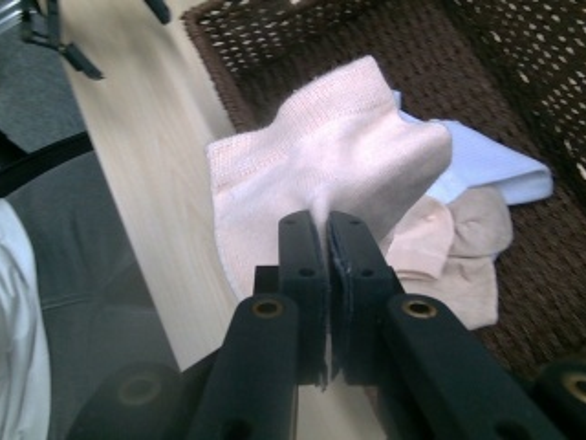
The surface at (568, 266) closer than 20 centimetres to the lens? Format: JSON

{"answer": false}

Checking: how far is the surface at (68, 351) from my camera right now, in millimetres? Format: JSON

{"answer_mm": 460}

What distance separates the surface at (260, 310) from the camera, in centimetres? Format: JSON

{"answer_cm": 7.3}

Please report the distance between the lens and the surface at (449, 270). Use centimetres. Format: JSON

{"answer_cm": 34.6}

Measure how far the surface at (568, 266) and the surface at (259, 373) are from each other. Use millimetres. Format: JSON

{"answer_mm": 386}

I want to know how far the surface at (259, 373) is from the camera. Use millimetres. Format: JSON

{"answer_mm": 56}

